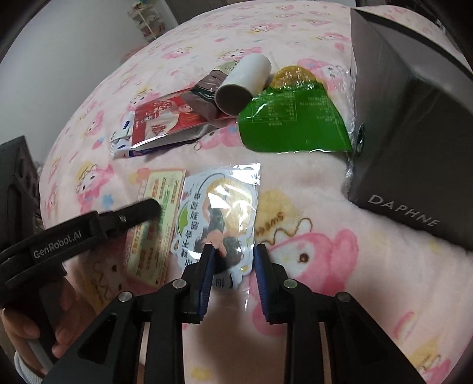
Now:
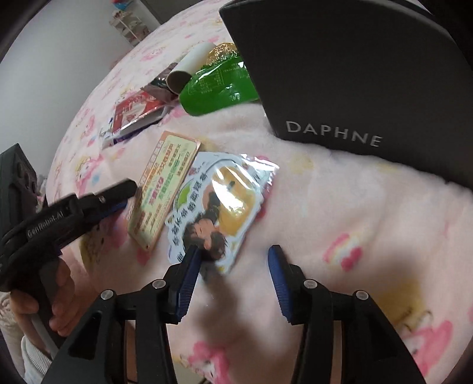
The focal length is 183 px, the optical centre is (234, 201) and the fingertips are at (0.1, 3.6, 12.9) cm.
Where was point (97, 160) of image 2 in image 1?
[105, 172]
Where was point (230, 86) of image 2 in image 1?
[302, 125]
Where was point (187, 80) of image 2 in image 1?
[246, 101]
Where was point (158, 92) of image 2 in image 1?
[201, 106]
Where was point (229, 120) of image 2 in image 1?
[304, 171]
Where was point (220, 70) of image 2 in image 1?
[294, 101]
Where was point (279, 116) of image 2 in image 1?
[368, 188]
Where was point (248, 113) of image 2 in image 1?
[325, 166]
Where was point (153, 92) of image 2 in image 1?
[195, 103]
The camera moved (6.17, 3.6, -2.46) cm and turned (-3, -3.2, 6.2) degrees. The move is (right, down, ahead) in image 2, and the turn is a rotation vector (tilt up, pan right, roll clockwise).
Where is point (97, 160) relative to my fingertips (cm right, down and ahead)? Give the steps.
In image 1: (105, 172)
Lens distortion: too large to triangulate
Depth by eye: about 22.9 cm
Right of the camera: about -22.2 cm
Down from the camera: about -6.6 cm
Offset = (right, down, depth) - fingertips = (-22.2, -6.6, 22.9) - (0.1, 3.6, 12.9) = (-22.3, -10.2, 10.0) cm
Between the fingers? no
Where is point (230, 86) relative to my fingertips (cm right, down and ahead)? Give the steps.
In image 1: (302, 125)
Lens distortion: too large to triangulate
Depth by eye: about 15.3 cm
Right of the camera: about -0.4 cm
Down from the camera: about -11.2 cm
Offset = (right, down, depth) - fingertips = (-0.4, -11.2, 15.3) - (0.1, 3.6, 12.9) = (-0.5, -14.8, 2.4) cm
Between the fingers? no
